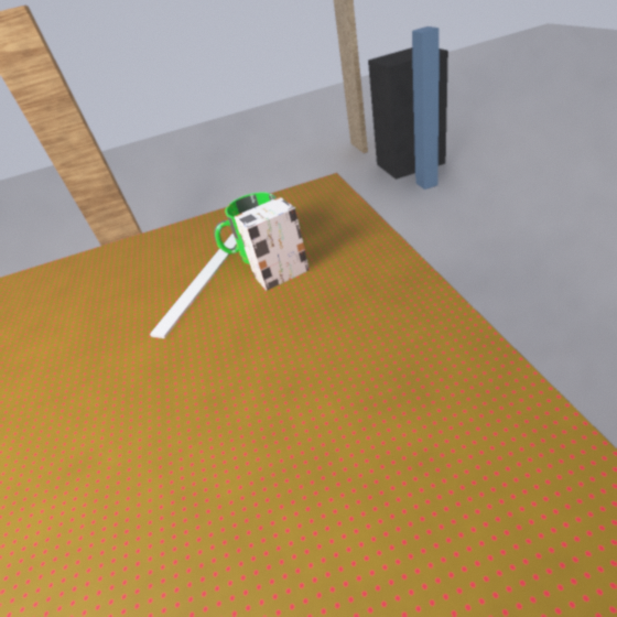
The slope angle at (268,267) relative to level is 90°.
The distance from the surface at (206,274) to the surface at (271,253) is 146 mm.
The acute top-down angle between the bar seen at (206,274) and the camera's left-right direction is 71°.
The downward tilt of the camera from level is 40°.
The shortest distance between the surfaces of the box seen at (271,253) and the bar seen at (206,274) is 77 mm.
